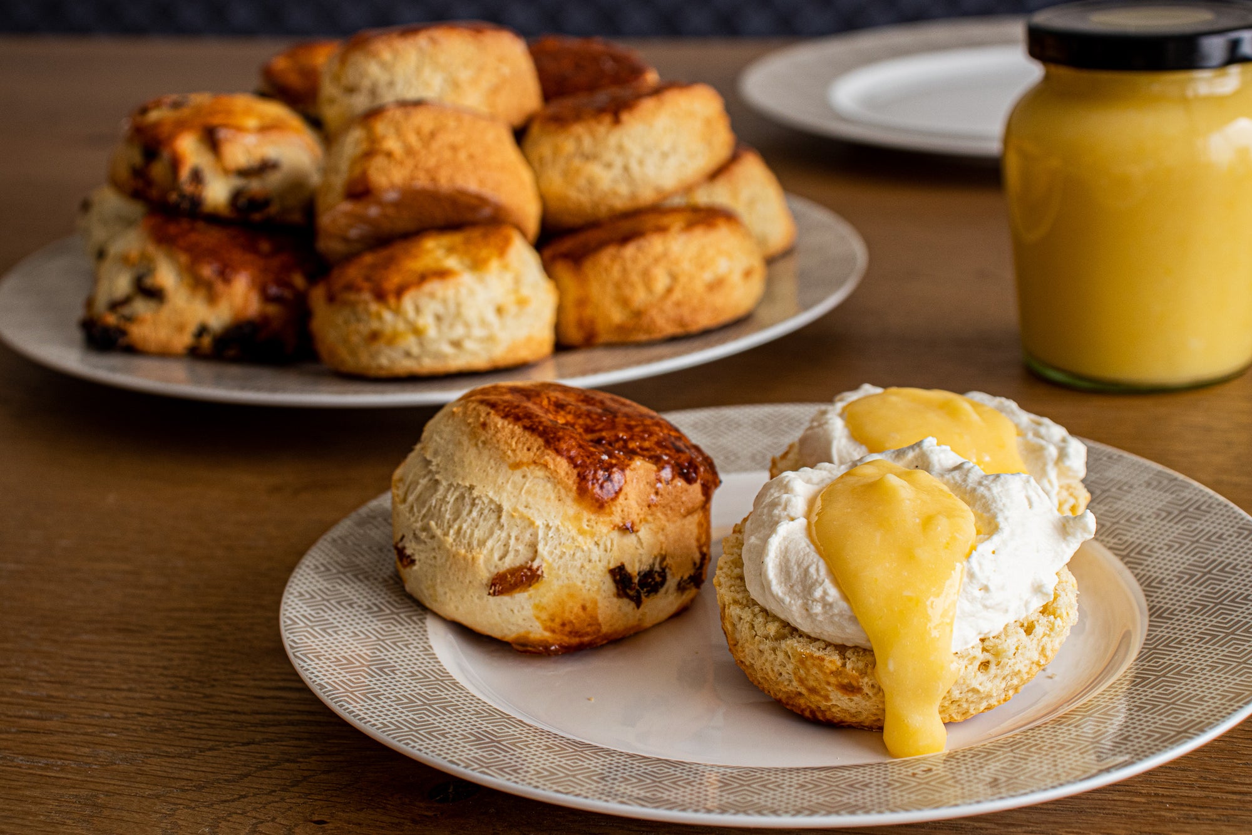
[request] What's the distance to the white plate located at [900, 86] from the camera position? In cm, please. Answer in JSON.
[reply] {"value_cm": 74.2}
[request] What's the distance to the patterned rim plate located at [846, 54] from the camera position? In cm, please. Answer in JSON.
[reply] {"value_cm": 77.7}
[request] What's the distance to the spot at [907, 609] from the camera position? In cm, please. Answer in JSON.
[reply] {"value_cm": 28.9}
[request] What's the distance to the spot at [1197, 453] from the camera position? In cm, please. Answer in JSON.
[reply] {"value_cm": 40.6}
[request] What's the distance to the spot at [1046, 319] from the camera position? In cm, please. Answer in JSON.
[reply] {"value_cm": 43.6}
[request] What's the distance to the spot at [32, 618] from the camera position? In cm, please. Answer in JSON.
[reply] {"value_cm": 36.1}
